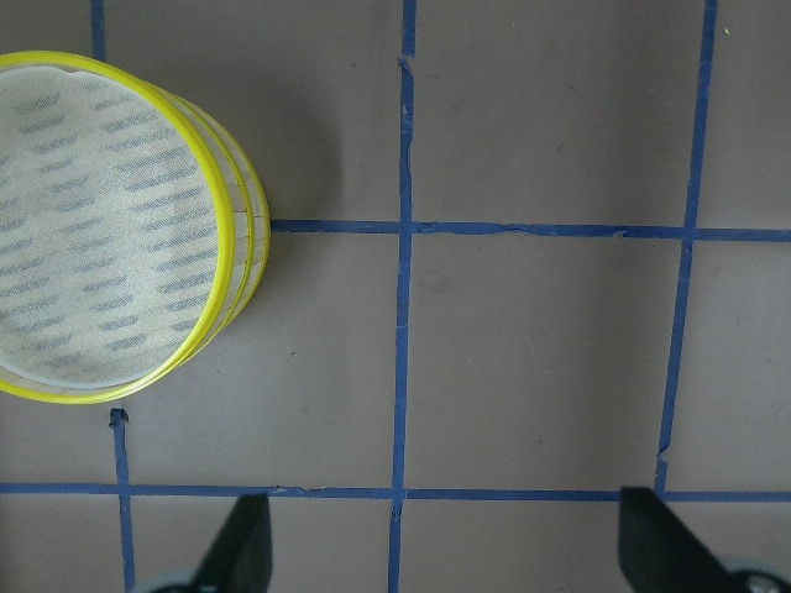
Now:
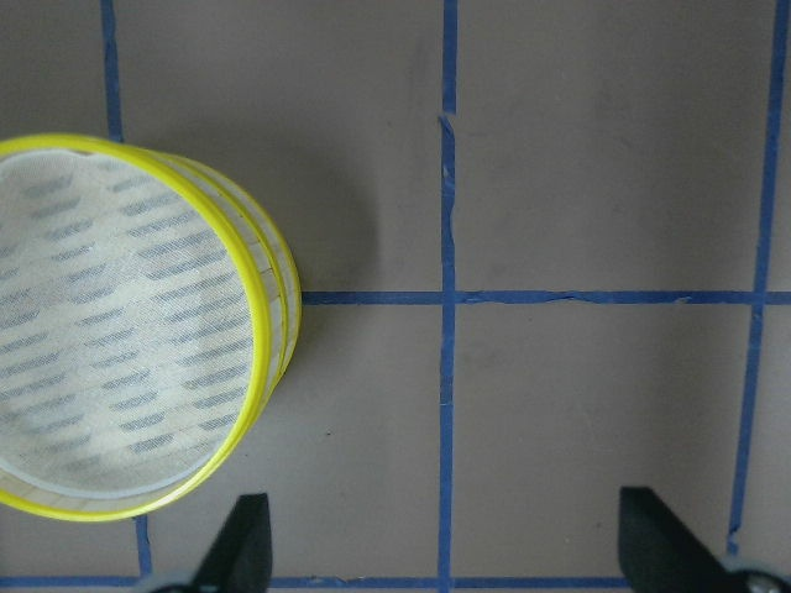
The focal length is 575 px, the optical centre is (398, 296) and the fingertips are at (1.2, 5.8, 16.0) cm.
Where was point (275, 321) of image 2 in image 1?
[239, 231]
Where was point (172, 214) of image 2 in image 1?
[149, 131]
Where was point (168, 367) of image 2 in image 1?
[143, 272]
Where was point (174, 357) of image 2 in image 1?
[149, 263]
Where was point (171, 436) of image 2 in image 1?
[145, 336]
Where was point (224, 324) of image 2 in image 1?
[194, 233]
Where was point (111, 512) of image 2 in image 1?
[87, 396]
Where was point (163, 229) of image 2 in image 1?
[141, 144]
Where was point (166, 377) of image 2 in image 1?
[141, 281]
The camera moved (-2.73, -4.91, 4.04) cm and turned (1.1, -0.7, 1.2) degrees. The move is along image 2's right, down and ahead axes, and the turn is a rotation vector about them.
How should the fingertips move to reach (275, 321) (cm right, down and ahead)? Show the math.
In image 1: (239, 231)
Lens distortion: small
Without the rotation = (239, 231) rotated by (-1.1, 0.7, -1.2) degrees = (246, 246)
Shift in y = 246 - 321 = -75 px
Pixels from centre = 246 - 296 = -50 px
Depth = (focal length * move down - pixels from centre * move ahead) / shift = (575 * (-4.91) - (-50) * 4.04) / (-75) = (-2823.25 - (-202)) / (-75) = -2621.25 / (-75) = 35.0 cm
Right of the camera = (x - centre x) * depth / focal length = (275 - 398) * 35.0 / 575 = -7.5 cm
Down from the camera = (y - centre y) * depth / focal length = (321 - 296) * 35.0 / 575 = 1.5 cm
Offset = (right, down, depth) - fingertips = (-7.5, 1.5, 35.0) - (1.2, 5.8, 16.0) = (-8.7, -4.3, 19.0) cm
Between the fingers? no
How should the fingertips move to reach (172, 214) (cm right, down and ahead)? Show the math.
In image 1: (149, 131)
Lens distortion: small
Without the rotation = (149, 131) rotated by (-1.1, 0.7, -1.2) degrees = (155, 149)
Shift in y = 149 - 214 = -65 px
Pixels from centre = 149 - 296 = -147 px
Depth = (focal length * move down - pixels from centre * move ahead) / shift = (575 * (-4.91) - (-147) * 4.04) / (-65) = (-2823.25 - (-593.88)) / (-65) = -2229.37 / (-65) = 34.3 cm
Right of the camera = (x - centre x) * depth / focal length = (172 - 398) * 34.3 / 575 = -13.5 cm
Down from the camera = (y - centre y) * depth / focal length = (214 - 296) * 34.3 / 575 = -4.9 cm
Offset = (right, down, depth) - fingertips = (-13.5, -4.9, 34.3) - (1.2, 5.8, 16.0) = (-14.7, -10.7, 18.3) cm
Between the fingers? no
